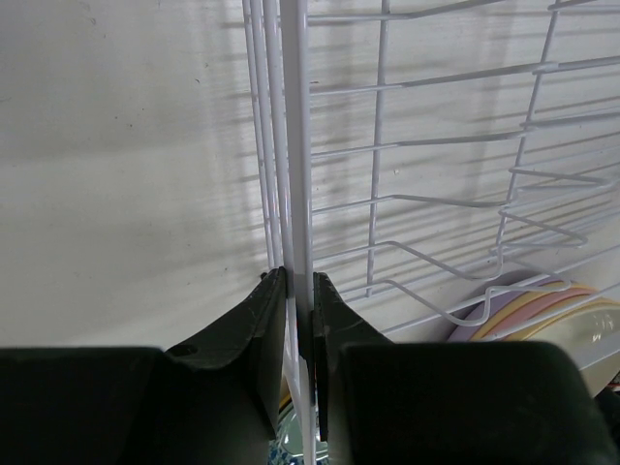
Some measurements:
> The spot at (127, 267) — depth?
19.9 cm.
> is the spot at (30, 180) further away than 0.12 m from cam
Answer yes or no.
Yes.
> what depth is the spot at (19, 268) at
17.7 cm.
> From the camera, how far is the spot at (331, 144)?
21.4 cm.
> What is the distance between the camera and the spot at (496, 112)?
25.3 cm.
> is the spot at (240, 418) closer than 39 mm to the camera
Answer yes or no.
No.
